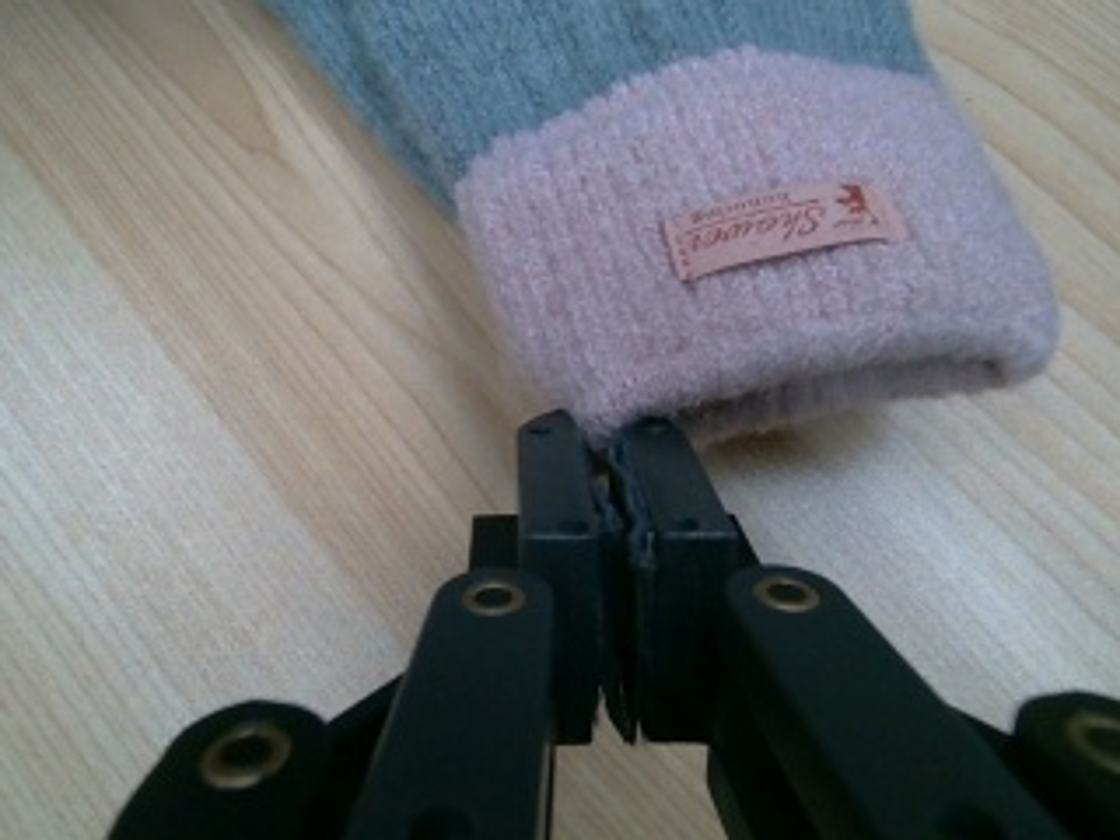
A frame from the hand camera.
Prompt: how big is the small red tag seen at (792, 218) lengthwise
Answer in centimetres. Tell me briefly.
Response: The longest visible dimension of the small red tag seen at (792, 218) is 3.1 centimetres.

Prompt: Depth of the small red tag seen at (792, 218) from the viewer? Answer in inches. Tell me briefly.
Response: The distance between the lens and the small red tag seen at (792, 218) is 4.2 inches.

